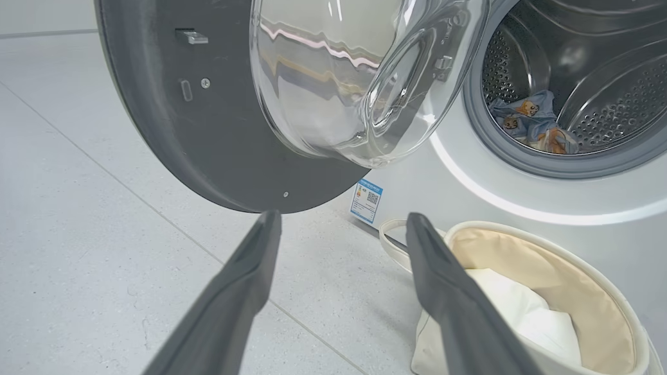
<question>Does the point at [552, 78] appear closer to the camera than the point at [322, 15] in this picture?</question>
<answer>no</answer>
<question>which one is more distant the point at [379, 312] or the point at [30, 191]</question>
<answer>the point at [30, 191]</answer>
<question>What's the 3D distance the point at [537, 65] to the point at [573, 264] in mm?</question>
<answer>523 millimeters</answer>
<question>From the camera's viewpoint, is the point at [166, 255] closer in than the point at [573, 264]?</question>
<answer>no</answer>
